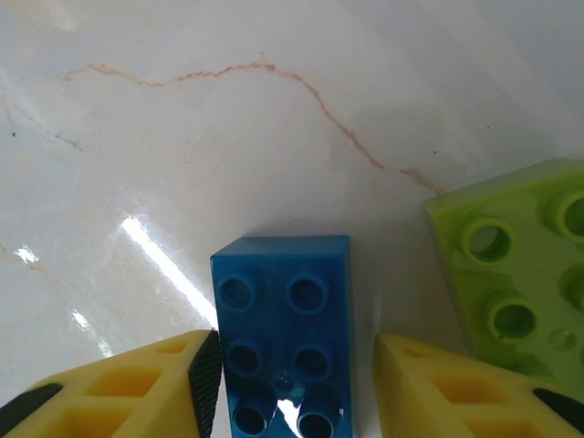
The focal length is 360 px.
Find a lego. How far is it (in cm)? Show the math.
Pixel: (283, 287)
Edges: (221, 339), (350, 336)
Span in the image = √((350 − 221)² + (339 − 336)²) = 129 px
Physical span ≈ 3.1 cm
Depth = focal length × physical span / span in the image = 360 × 3.1 / 129 = 8.7 cm
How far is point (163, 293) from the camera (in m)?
0.11
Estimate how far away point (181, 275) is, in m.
0.11
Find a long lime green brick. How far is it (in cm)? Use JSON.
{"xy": [509, 230], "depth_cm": 6.6}
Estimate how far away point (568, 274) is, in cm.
6.6
